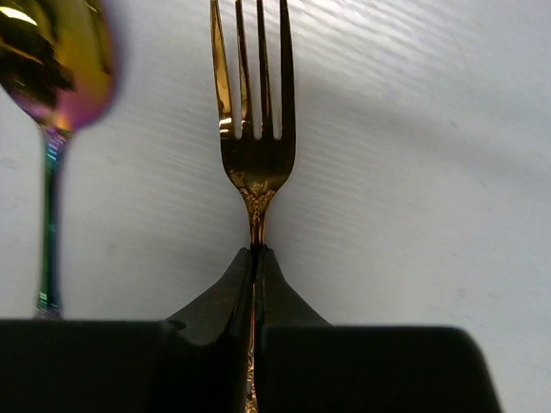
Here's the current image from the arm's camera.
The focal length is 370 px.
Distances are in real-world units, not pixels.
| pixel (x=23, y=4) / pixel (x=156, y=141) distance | 53 millimetres |
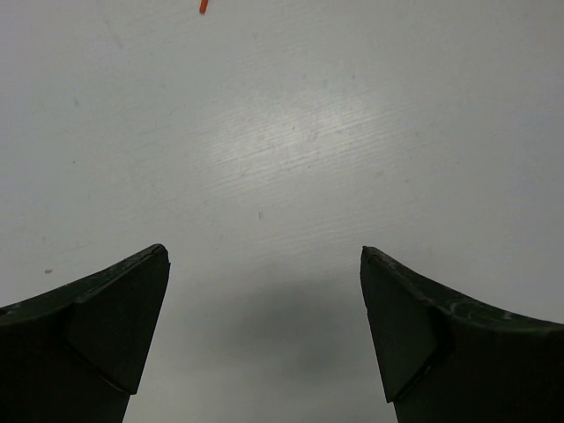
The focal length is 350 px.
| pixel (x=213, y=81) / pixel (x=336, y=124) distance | 110 millimetres |
